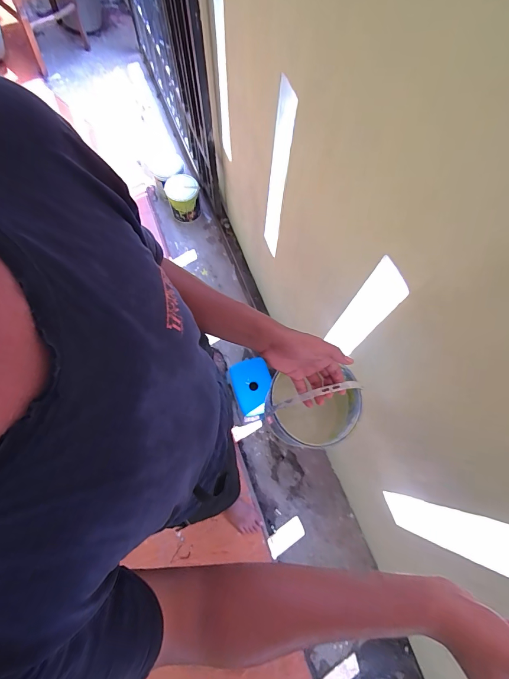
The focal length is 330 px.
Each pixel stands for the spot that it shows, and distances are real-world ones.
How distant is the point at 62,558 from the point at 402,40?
81.9cm

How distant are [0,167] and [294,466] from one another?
1.488 meters

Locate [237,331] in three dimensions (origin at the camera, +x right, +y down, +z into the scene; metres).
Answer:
(-0.026, -0.012, 0.500)

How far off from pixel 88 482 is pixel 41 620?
7.6 cm

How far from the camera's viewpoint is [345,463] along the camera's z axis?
4.577 feet

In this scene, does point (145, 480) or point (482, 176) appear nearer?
point (145, 480)

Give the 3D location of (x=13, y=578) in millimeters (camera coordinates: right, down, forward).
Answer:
(-127, 126, 174)

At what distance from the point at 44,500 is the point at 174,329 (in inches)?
6.27

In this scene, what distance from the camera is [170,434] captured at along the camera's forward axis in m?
0.285

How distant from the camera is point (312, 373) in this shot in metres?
0.538

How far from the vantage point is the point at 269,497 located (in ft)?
4.691

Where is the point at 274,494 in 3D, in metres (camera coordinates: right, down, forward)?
(0.089, 0.681, 1.438)

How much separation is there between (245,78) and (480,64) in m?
0.676

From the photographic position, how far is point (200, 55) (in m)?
1.066

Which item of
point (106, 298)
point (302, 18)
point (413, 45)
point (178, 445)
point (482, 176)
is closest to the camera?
point (106, 298)

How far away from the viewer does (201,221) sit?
179.9 centimetres

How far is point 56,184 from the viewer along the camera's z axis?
0.232 meters

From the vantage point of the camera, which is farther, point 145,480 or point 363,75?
point 363,75

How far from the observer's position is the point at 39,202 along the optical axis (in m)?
0.218

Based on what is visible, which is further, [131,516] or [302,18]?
[302,18]

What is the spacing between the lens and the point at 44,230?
0.211 meters

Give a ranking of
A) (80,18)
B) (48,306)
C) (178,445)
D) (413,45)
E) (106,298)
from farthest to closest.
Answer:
(80,18) > (413,45) > (178,445) > (106,298) > (48,306)

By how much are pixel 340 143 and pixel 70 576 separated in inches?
38.74
